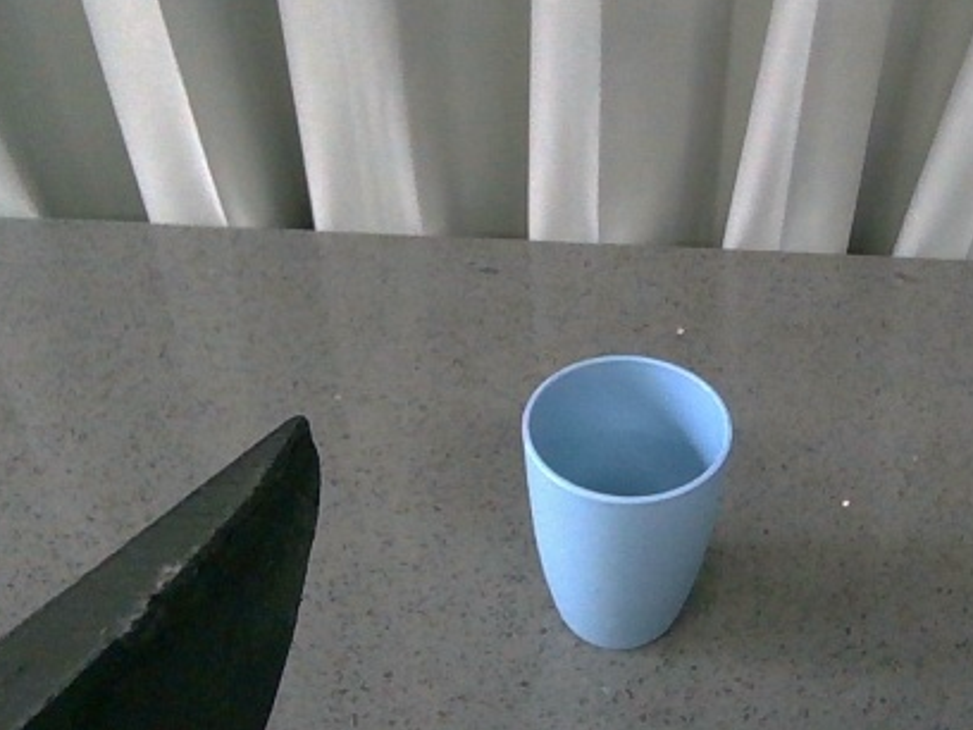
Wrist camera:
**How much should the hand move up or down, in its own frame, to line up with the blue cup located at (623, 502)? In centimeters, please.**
down: 16.2 cm

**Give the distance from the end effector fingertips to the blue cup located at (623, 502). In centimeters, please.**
22.6 cm

